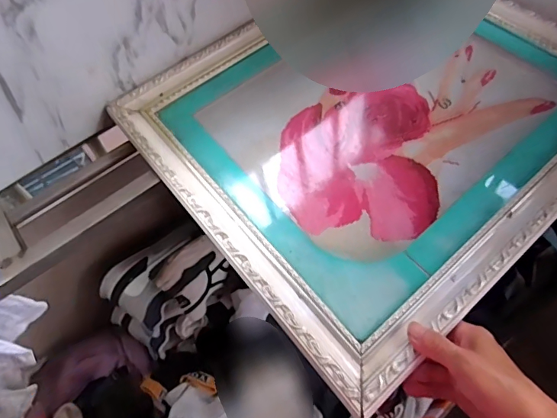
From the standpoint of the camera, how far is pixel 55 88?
509mm

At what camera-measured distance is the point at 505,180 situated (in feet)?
1.509

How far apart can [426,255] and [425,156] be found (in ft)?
0.440

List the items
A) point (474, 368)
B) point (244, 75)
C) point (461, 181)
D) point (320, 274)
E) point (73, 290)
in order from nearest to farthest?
1. point (474, 368)
2. point (320, 274)
3. point (461, 181)
4. point (244, 75)
5. point (73, 290)

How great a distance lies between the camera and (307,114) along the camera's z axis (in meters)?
0.550

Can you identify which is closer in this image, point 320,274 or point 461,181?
point 320,274

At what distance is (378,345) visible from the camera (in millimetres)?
387

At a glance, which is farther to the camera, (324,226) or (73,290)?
(73,290)

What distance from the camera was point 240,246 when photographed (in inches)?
17.40

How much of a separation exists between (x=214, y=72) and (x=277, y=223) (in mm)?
254

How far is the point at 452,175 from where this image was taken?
48.4cm

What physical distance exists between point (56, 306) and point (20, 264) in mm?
316

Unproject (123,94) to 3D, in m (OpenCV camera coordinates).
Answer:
(-0.202, -0.151, 0.561)

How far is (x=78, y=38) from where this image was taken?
487 mm

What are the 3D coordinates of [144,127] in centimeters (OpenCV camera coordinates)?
(-16.6, -10.2, 53.5)

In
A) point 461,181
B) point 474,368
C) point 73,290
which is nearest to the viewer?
point 474,368

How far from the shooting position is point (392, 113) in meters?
0.536

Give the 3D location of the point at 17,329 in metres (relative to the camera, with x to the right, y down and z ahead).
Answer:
(-0.336, 0.154, 0.583)

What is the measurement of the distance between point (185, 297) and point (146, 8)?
1.407 ft

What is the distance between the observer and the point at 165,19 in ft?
1.763

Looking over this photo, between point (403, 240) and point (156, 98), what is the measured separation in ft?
1.196

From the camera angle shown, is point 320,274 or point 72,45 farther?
point 72,45

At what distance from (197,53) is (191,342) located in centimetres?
50.5
